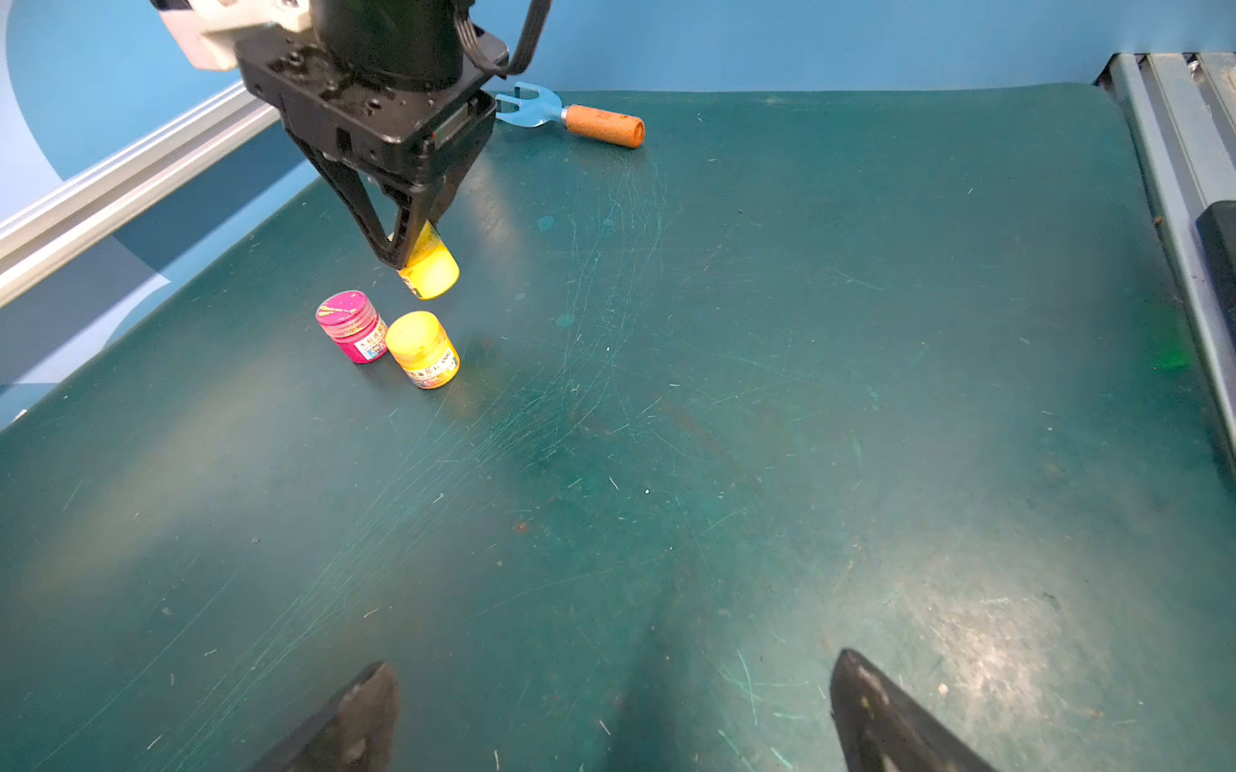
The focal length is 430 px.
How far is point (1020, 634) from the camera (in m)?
0.163
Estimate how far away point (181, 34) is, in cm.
17.2
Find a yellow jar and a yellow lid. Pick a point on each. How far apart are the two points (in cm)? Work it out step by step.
Yellow jar: at (418, 344), depth ≈ 24.7 cm
Yellow lid: at (431, 275), depth ≈ 25.2 cm
Offset in the image plane ≈ 3.9 cm
Depth offset = 25.2 − 24.7 = 0.5 cm
Straight-line distance = √(offset in the image plane² + depth offset²) = √(3.9² + 0.5²) = 3.9 cm
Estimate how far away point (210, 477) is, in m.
0.258
